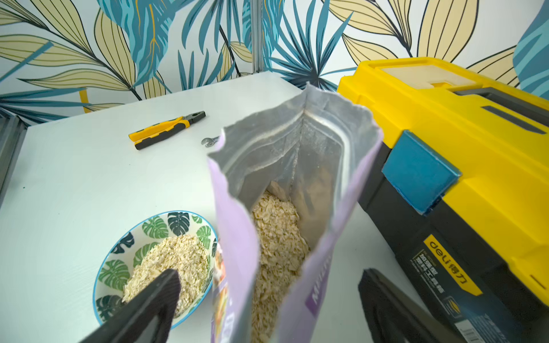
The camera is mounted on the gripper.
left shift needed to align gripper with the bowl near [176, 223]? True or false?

true

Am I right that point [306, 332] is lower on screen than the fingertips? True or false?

true

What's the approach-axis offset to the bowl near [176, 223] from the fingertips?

about 0.133 metres

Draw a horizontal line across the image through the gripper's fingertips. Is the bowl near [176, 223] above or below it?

above

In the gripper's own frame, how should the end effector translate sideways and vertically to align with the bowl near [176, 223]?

0.124 metres to the left, 0.085 metres down

